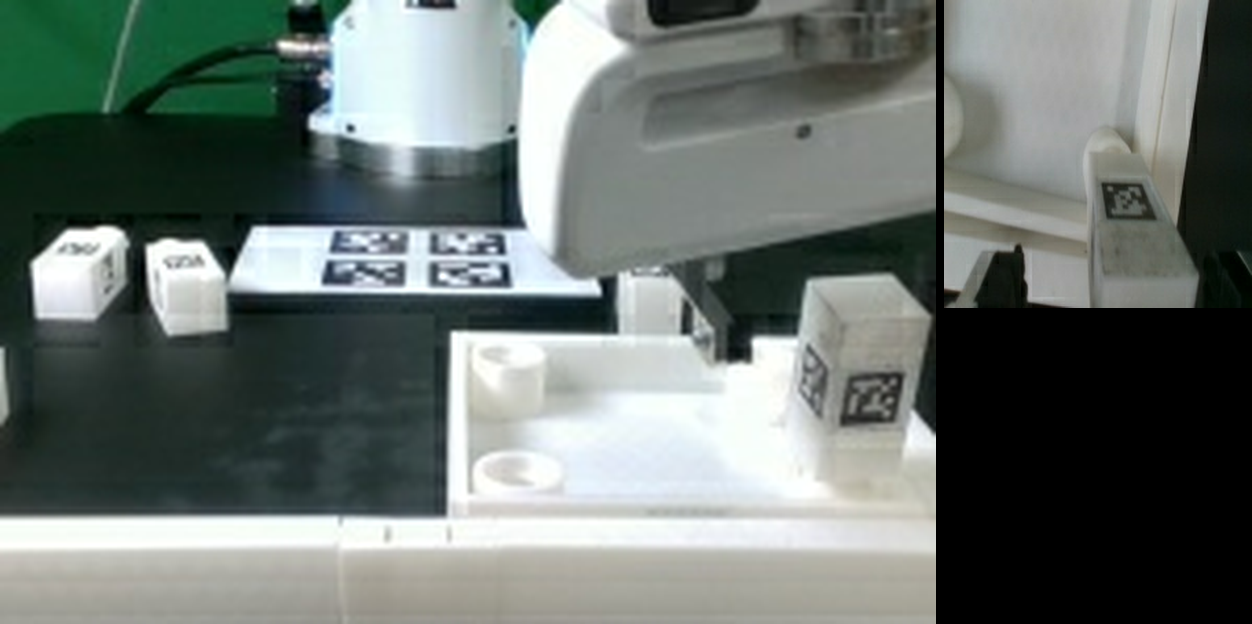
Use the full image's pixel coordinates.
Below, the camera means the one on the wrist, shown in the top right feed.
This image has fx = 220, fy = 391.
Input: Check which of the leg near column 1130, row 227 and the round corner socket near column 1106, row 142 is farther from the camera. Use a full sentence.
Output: Between the leg near column 1130, row 227 and the round corner socket near column 1106, row 142, the more distant from the lens is the round corner socket.
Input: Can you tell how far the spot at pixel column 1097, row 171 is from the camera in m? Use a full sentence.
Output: The estimated depth of the spot at pixel column 1097, row 171 from the camera is 0.109 m.
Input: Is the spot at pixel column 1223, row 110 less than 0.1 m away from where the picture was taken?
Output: no
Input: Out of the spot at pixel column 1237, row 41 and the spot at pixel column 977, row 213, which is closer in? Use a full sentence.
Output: Weighing the spot at pixel column 1237, row 41 against the spot at pixel column 977, row 213 for camera distance, the nearer is the spot at pixel column 977, row 213.
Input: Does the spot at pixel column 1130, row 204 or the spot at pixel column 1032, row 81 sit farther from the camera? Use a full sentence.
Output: Between the spot at pixel column 1130, row 204 and the spot at pixel column 1032, row 81, the one lying at greater depth is the spot at pixel column 1032, row 81.
